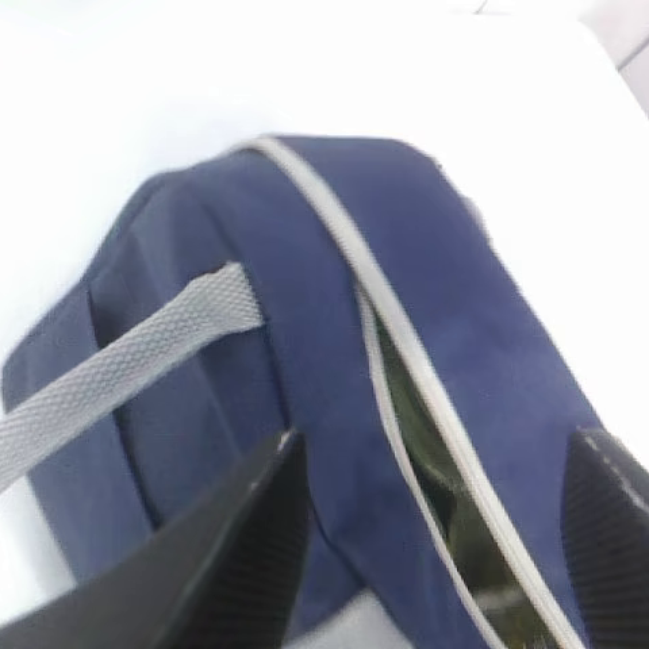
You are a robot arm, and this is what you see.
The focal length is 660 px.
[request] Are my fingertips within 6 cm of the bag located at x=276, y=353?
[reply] no
